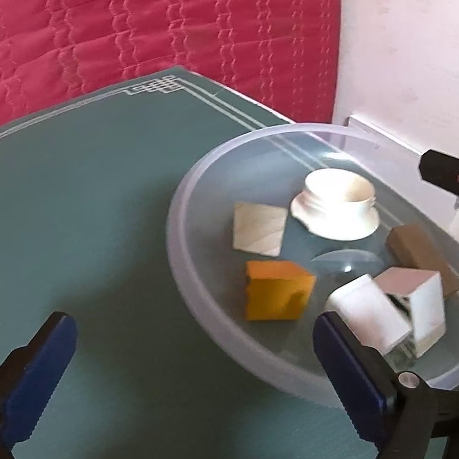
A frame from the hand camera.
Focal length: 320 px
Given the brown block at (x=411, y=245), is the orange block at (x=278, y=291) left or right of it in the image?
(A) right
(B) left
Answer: B
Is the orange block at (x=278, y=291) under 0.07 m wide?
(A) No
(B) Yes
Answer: B
